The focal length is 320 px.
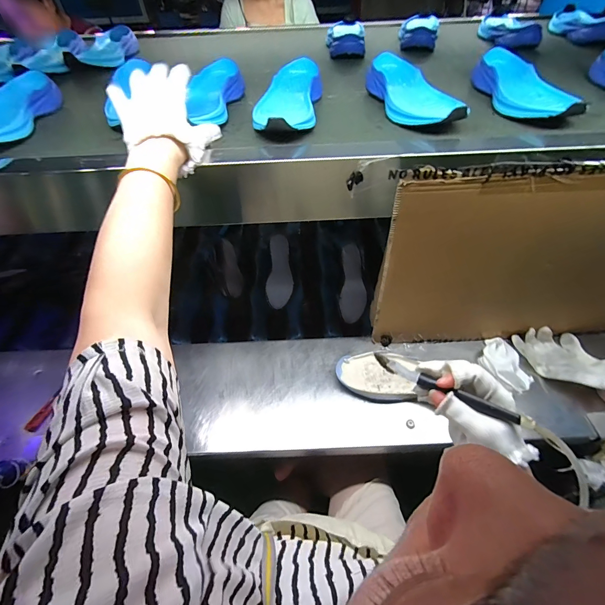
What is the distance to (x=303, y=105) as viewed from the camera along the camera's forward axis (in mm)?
483

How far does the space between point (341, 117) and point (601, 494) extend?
2.705 ft

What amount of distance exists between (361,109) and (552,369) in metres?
0.629

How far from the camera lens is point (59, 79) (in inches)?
27.34

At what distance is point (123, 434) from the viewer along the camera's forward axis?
17.2 centimetres

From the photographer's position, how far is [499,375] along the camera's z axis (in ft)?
2.099

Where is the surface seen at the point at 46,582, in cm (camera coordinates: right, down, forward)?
(-9.3, 10.2, 11.7)

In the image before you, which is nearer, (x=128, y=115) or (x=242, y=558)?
(x=242, y=558)

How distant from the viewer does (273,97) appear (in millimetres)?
506

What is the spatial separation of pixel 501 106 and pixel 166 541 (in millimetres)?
652

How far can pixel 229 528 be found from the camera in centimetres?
19.4

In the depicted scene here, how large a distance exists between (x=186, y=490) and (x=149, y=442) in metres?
0.033

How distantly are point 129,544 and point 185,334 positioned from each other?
74.4 cm

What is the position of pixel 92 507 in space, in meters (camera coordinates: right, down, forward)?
(-0.090, 0.088, 0.138)

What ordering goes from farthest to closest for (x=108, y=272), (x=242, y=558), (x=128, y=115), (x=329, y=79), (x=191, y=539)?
(x=329, y=79) > (x=128, y=115) > (x=108, y=272) > (x=242, y=558) > (x=191, y=539)

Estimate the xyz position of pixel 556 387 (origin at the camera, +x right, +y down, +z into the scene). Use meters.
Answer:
(0.523, 0.174, 0.660)

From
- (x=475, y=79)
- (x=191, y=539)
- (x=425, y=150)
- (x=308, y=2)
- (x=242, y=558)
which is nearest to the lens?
(x=191, y=539)

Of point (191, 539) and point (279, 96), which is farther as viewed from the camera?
point (279, 96)

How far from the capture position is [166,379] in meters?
0.219

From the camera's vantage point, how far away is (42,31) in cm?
124.7

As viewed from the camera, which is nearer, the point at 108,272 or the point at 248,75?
the point at 108,272

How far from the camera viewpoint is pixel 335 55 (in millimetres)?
710

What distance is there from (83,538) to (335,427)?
0.534 meters
